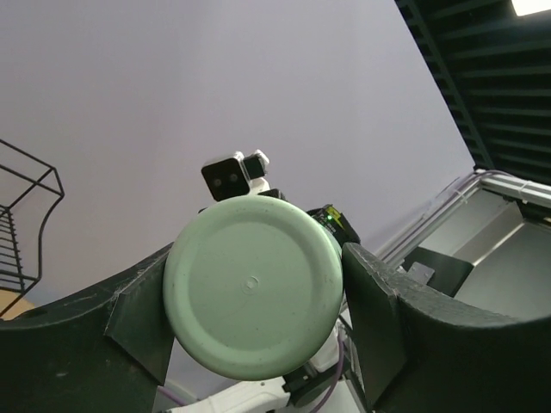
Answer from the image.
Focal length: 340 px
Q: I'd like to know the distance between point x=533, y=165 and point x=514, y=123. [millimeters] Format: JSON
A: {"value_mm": 439}
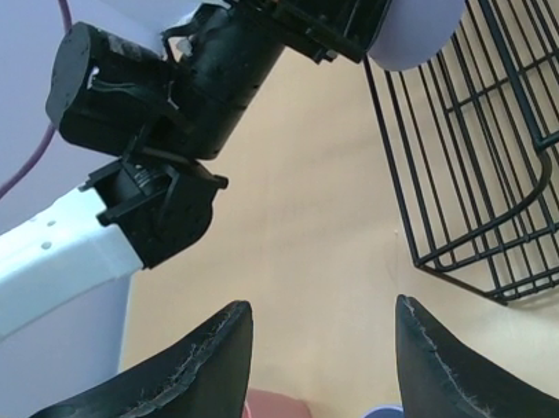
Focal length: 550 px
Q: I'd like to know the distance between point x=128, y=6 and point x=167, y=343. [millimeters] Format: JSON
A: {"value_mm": 596}
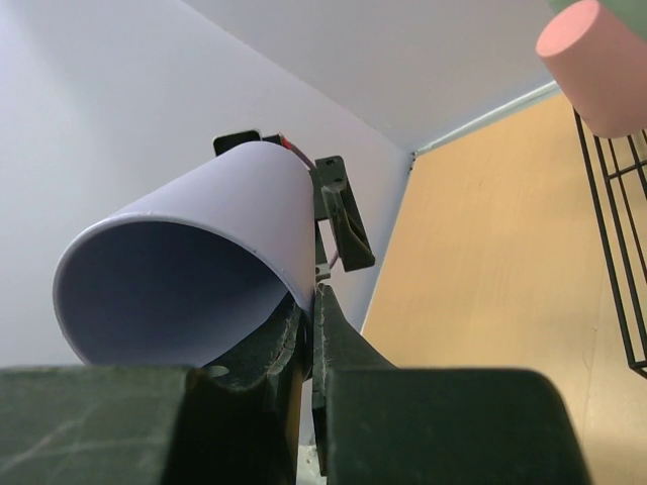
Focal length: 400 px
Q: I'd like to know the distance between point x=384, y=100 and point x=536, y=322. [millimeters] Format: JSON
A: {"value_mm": 609}
